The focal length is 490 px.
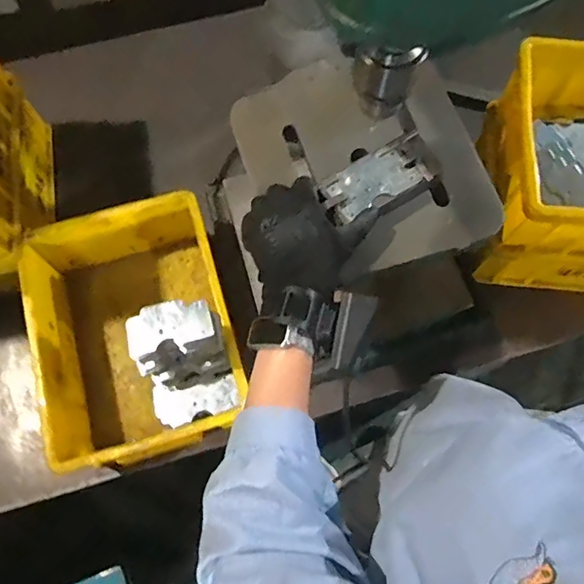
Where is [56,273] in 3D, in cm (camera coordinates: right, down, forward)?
(-36.2, -2.9, 76.0)

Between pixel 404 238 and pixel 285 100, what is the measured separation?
0.214 metres

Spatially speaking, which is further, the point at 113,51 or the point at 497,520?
the point at 113,51

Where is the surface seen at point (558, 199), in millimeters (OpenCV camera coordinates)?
(354, -123, 655)

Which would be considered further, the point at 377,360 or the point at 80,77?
the point at 80,77

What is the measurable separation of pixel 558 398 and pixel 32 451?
121.6cm

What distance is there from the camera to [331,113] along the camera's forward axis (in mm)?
570

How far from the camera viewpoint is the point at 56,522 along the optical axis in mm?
1475

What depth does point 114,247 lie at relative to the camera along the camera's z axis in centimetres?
78.7

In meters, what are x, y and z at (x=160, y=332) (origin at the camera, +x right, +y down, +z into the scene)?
(-0.149, 0.046, 0.559)

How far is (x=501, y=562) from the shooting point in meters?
0.244

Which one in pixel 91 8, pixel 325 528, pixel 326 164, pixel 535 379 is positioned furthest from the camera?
pixel 535 379

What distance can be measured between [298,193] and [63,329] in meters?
0.453

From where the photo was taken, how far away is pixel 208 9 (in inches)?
48.15

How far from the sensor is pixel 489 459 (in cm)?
30.5

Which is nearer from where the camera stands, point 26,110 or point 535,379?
point 26,110

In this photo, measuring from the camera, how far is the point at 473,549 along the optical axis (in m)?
0.255

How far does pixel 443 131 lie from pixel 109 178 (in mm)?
571

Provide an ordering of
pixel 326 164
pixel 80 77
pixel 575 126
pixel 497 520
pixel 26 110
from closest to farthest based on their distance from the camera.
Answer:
pixel 497 520, pixel 326 164, pixel 575 126, pixel 26 110, pixel 80 77

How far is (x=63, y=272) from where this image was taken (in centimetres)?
76.6

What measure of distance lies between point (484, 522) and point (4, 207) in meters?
0.677

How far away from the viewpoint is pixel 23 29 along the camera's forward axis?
1.098 metres

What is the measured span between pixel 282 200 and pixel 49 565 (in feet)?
4.747
